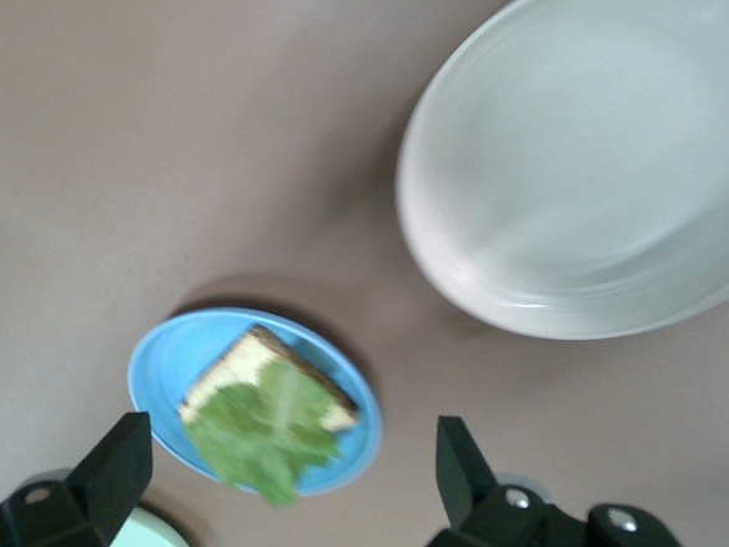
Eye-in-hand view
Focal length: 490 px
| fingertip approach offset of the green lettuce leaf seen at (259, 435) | 20.1 cm |
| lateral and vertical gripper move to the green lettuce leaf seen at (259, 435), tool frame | Left by 4.3 cm, down by 10.9 cm |
